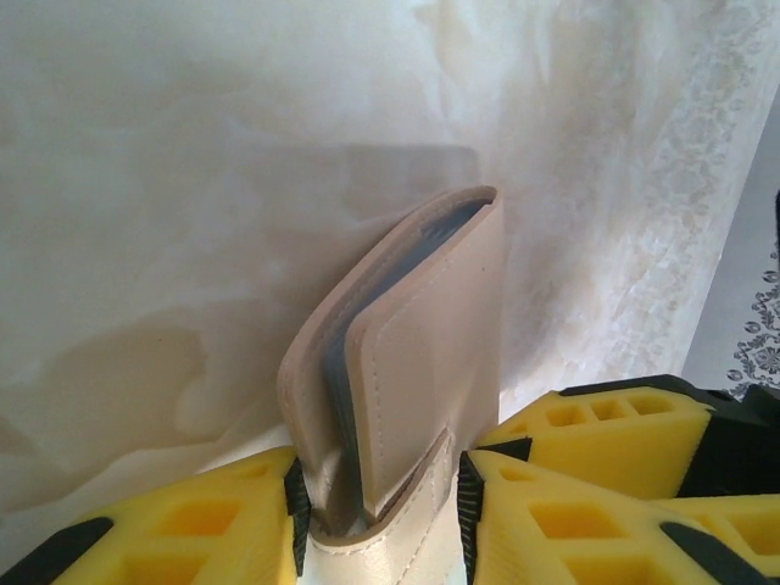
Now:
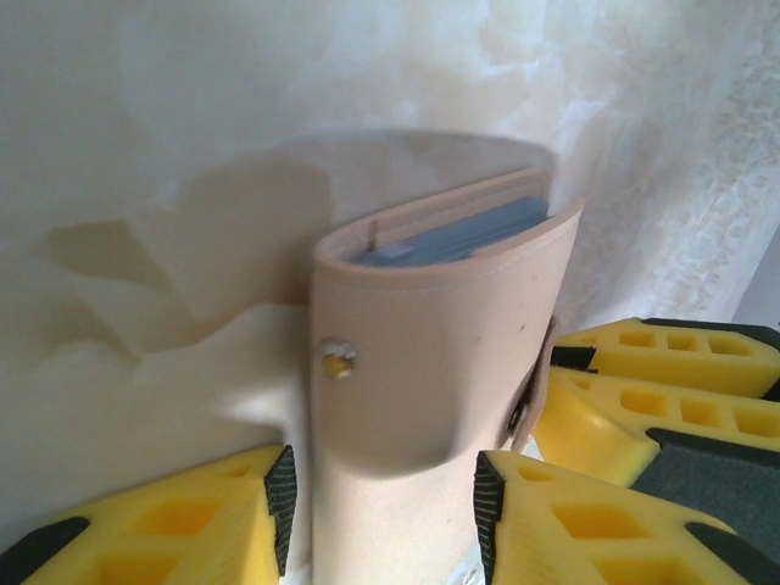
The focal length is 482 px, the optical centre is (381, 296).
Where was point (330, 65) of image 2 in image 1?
[192, 246]
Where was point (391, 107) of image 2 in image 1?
[258, 269]
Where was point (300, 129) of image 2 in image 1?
[165, 301]
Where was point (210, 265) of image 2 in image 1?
[77, 425]
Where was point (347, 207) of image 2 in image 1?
[221, 356]
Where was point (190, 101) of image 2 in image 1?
[52, 295]
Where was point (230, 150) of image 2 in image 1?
[94, 328]
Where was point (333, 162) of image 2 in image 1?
[201, 322]
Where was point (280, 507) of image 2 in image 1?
on the gripper
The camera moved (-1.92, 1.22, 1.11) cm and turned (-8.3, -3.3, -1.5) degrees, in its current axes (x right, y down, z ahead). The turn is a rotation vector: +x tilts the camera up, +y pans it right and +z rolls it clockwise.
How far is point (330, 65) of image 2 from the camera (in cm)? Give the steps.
In image 1: (192, 246)
Lens distortion: small
Without the rotation = (192, 246) rotated by (8.3, 3.3, 1.5) degrees = (221, 171)
Disparity in x = 221 - 330 = -109 px
Pixels from centre = 221 - 381 = -160 px
Depth = (focal length * move right - pixels from centre * move ahead) / disparity = (482 * (-1.92) - (-160) * 1.11) / (-109) = (-925.44 - (-177.6)) / (-109) = -747.84 / (-109) = 6.9 cm
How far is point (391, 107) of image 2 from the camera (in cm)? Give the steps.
In image 1: (258, 269)
Lens distortion: small
Without the rotation = (258, 269) rotated by (8.3, 3.3, 1.5) degrees = (287, 196)
Disparity in x = 287 - 391 = -104 px
Pixels from centre = 287 - 381 = -94 px
Depth = (focal length * move right - pixels from centre * move ahead) / disparity = (482 * (-1.92) - (-94) * 1.11) / (-104) = (-925.44 - (-104.34)) / (-104) = -821.1 / (-104) = 7.9 cm
